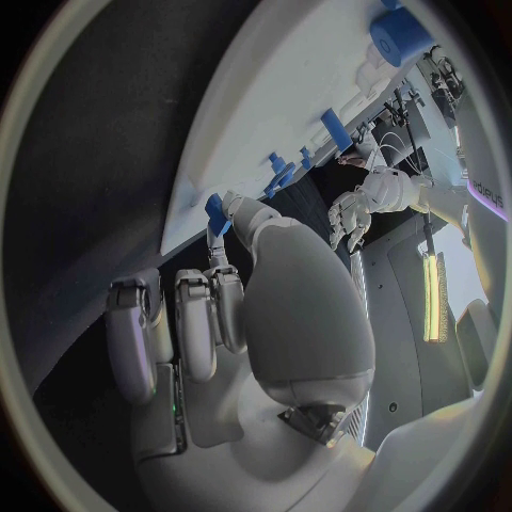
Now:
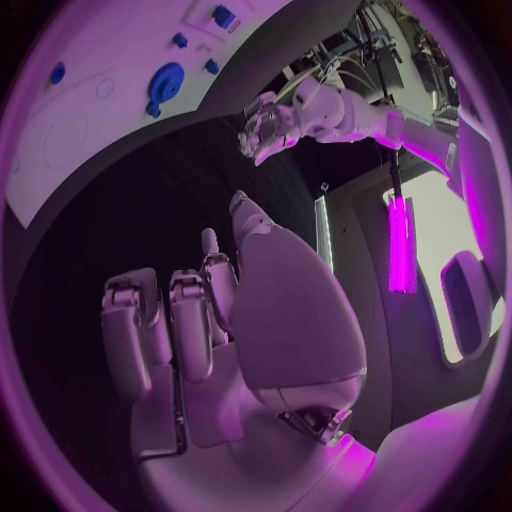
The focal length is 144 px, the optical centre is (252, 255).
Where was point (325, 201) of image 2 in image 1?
[361, 256]
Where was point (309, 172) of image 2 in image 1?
hidden
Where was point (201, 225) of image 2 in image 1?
hidden
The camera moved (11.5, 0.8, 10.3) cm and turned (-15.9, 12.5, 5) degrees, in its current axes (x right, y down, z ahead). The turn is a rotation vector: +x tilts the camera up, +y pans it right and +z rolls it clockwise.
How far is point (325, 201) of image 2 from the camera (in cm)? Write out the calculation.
Match in image 1: (361, 256)
Lens distortion: too large to triangulate
Depth: about 272.9 cm
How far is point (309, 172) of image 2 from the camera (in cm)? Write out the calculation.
Match in image 1: hidden, so can't triangulate
Depth: about 285.0 cm
